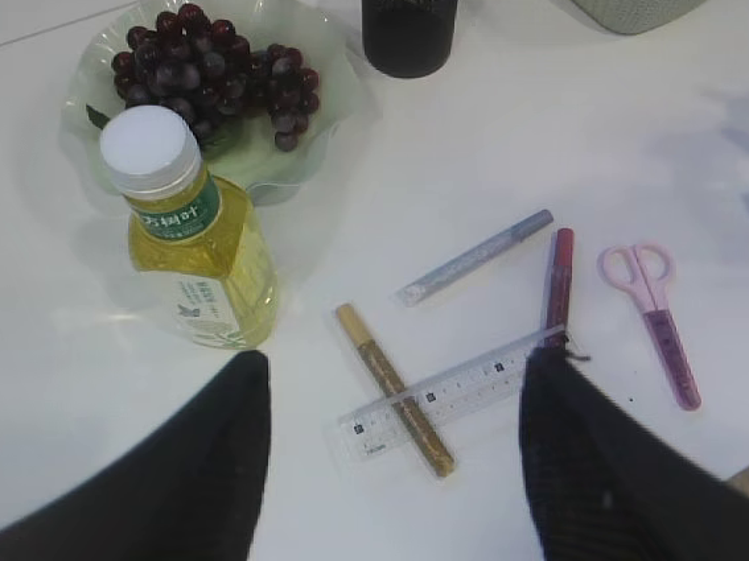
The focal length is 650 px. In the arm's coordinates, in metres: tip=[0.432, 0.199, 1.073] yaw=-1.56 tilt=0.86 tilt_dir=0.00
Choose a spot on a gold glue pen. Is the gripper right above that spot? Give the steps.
Gold glue pen: pixel (407, 409)
Spot straight below the gripper: (379, 516)
Offset right in the picture ≈ 0.017 m
Offset up in the picture ≈ 0.062 m
Picture right, in the arm's axes = (cos(yaw), sin(yaw)) = (cos(-1.56), sin(-1.56)) = (0.011, -1.000)
Picture up, in the arm's axes = (-sin(yaw), cos(yaw)) = (1.000, 0.011)
Move = offset right × picture right + offset up × picture up = 0.017 × (0.011, -1.000) + 0.062 × (1.000, 0.011) = (0.062, -0.016) m
Target = tip + move = (0.432, 0.199) + (0.062, -0.016) = (0.494, 0.183) m
Distance to move = √(0.062² + (-0.016)²) = 0.064 m
Lined up (within 0.02 m)? 0.064 ≥ 0.02, so no
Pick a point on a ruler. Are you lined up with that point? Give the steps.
Ruler: pixel (481, 382)
Spot straight below the gripper: (379, 516)
Offset right in the picture ≈ 0.067 m
Offset up in the picture ≈ 0.082 m
Picture right, in the arm's axes = (cos(yaw), sin(yaw)) = (cos(-1.56), sin(-1.56)) = (0.011, -1.000)
Picture up, in the arm's axes = (-sin(yaw), cos(yaw)) = (1.000, 0.011)
Move = offset right × picture right + offset up × picture up = 0.067 × (0.011, -1.000) + 0.082 × (1.000, 0.011) = (0.083, -0.066) m
Target = tip + move = (0.432, 0.199) + (0.083, -0.066) = (0.515, 0.133) m
Distance to move = √(0.083² + (-0.066)²) = 0.106 m
Lined up (within 0.02 m)? 0.106 ≥ 0.02, so no
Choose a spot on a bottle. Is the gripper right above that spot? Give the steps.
Bottle: pixel (196, 244)
Spot straight below the gripper: (379, 516)
Offset right in the picture ≈ -0.096 m
Offset up in the picture ≈ 0.114 m
Picture right, in the arm's axes = (cos(yaw), sin(yaw)) = (cos(-1.56), sin(-1.56)) = (0.011, -1.000)
Picture up, in the arm's axes = (-sin(yaw), cos(yaw)) = (1.000, 0.011)
Move = offset right × picture right + offset up × picture up = -0.096 × (0.011, -1.000) + 0.114 × (1.000, 0.011) = (0.113, 0.097) m
Target = tip + move = (0.432, 0.199) + (0.113, 0.097) = (0.545, 0.296) m
Distance to move = √(0.113² + 0.097²) = 0.149 m
Lined up (within 0.02 m)? 0.149 ≥ 0.02, so no
